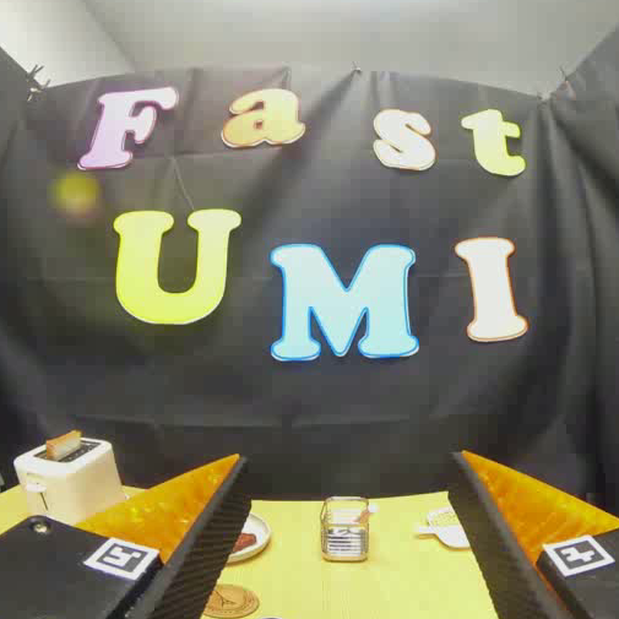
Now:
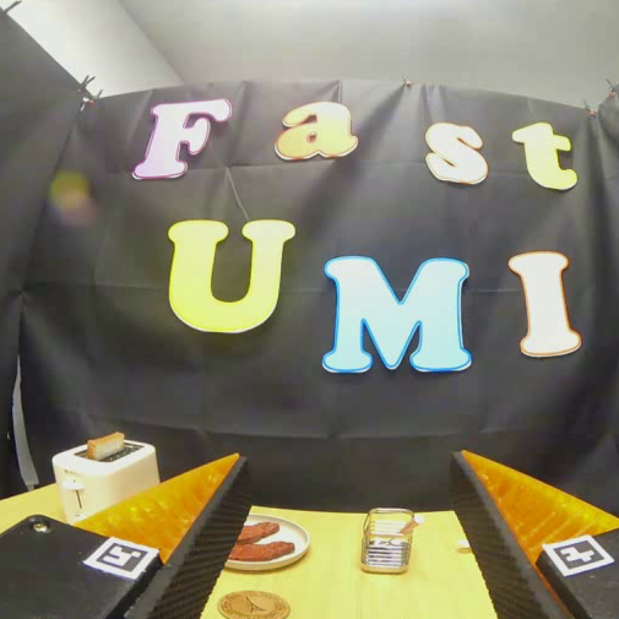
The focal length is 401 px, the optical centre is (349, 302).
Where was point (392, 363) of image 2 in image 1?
[341, 350]
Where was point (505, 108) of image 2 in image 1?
[455, 95]
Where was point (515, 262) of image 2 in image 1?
[461, 248]
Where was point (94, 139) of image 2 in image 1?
[40, 129]
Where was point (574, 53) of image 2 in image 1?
[529, 41]
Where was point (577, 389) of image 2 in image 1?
[525, 372]
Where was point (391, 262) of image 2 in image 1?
[338, 250]
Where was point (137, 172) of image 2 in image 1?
[83, 162]
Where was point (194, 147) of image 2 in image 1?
[139, 136]
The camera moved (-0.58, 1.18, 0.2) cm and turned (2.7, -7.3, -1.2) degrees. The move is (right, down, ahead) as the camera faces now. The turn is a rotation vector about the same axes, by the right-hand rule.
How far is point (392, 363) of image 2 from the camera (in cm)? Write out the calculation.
Match in image 1: (341, 350)
Lens distortion: too large to triangulate
Depth by eye ≈ 85.5 cm
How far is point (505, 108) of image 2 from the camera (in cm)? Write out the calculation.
Match in image 1: (455, 95)
Lens distortion: too large to triangulate
Depth by eye ≈ 103.0 cm
